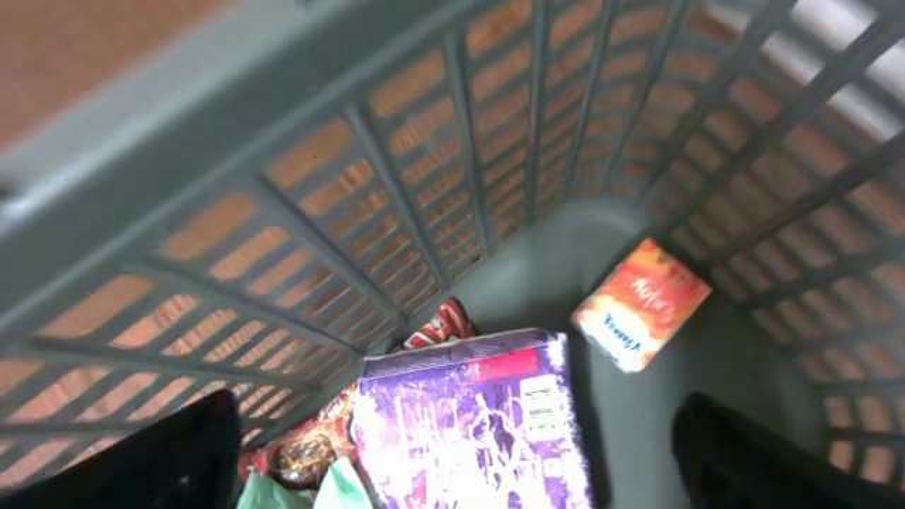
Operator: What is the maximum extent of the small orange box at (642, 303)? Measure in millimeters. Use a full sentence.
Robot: The actual length of the small orange box at (642, 303) is close to 80 mm.
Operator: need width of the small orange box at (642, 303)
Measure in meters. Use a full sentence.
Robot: A gripper closing on the small orange box at (642, 303) needs an opening of about 0.055 m.
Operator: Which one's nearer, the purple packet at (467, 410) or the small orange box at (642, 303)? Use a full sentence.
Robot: Of the purple packet at (467, 410) and the small orange box at (642, 303), the camera is closer to the purple packet.
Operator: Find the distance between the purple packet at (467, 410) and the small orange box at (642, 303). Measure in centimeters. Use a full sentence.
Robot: The segment joining the purple packet at (467, 410) and the small orange box at (642, 303) has a length of 13.9 cm.
